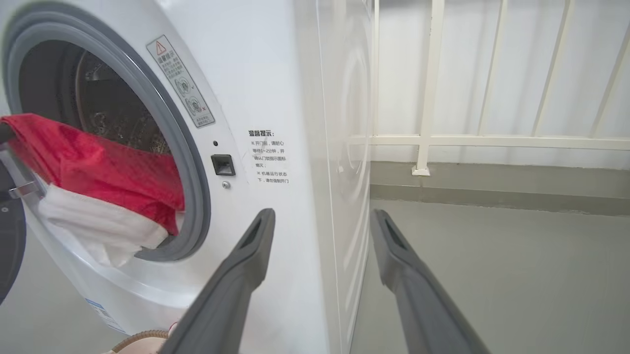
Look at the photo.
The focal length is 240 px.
How far does the spot at pixel (210, 197) lie from the point of view of this shot?
266 millimeters
i need the depth for the spot at pixel (408, 106)
1100 millimeters
Could you estimate how far the spot at pixel (93, 186) is from the camera?
266 millimeters
Tell me how far into the scene the spot at pixel (326, 45) sits, measured from the camera.
196 millimeters
The spot at pixel (406, 159) and the spot at pixel (63, 166): which is further from the camera?
the spot at pixel (406, 159)
What depth would a depth sensor at the camera report for the spot at pixel (406, 133)?
1150 millimeters
